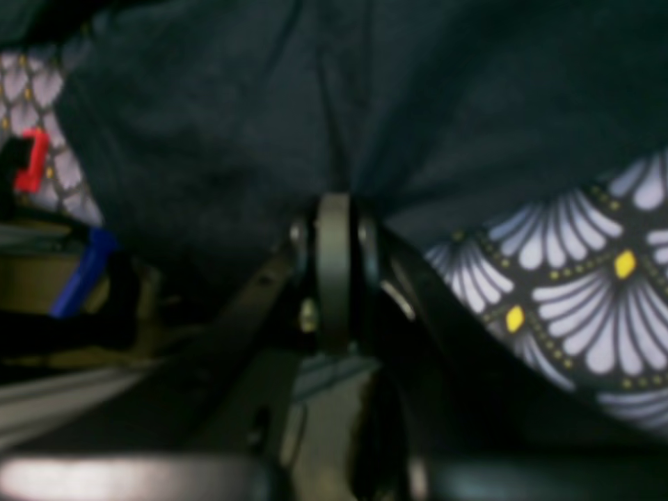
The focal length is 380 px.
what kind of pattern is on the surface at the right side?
white fan or petal shapes with yellow dots

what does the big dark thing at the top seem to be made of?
soft fabric

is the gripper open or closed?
closed, or nearly so

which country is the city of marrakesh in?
morocco

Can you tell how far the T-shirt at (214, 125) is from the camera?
~14.8 cm

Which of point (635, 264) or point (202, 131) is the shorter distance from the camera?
point (635, 264)

